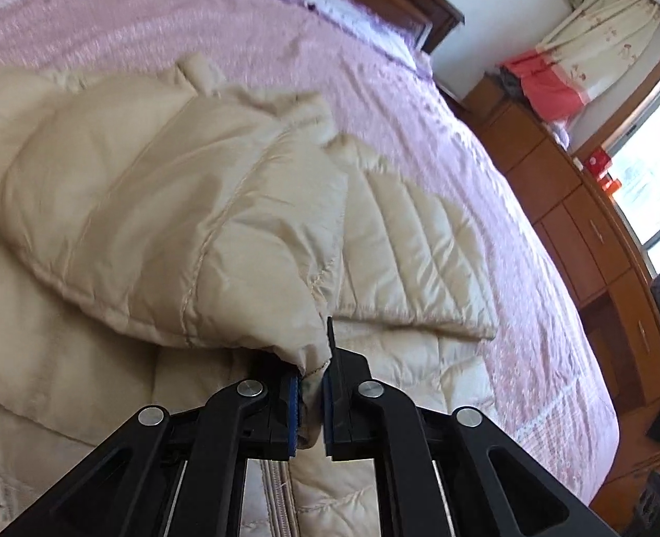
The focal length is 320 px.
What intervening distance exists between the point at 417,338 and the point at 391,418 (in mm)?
144

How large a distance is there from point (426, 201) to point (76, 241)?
275 mm

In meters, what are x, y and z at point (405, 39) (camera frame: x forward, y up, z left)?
(1.415, 1.264, -0.446)

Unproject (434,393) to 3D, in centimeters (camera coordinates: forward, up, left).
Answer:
(18.8, -8.1, -6.8)

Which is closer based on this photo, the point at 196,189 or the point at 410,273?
the point at 196,189

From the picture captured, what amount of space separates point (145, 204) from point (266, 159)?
0.06 metres

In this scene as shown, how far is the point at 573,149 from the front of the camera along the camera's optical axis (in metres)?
1.49

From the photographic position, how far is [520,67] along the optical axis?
59.91 inches

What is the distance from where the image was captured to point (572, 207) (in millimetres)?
1305

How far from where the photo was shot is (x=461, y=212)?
1.028ft

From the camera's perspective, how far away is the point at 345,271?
18.5 centimetres

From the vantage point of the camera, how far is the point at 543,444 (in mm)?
261

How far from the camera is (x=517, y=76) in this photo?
1525 millimetres

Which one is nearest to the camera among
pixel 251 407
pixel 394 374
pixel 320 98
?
pixel 251 407

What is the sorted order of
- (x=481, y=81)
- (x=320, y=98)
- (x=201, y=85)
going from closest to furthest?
1. (x=201, y=85)
2. (x=320, y=98)
3. (x=481, y=81)

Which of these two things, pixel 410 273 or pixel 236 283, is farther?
pixel 410 273

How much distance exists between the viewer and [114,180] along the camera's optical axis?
0.404ft

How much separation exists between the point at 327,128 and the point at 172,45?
0.803ft

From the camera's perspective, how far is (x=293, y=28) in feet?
2.05

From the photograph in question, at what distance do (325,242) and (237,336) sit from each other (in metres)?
0.06

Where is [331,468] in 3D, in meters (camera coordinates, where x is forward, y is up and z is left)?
(0.128, -0.093, -0.002)

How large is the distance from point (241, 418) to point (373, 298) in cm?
12.9

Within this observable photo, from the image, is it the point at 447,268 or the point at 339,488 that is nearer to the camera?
the point at 339,488
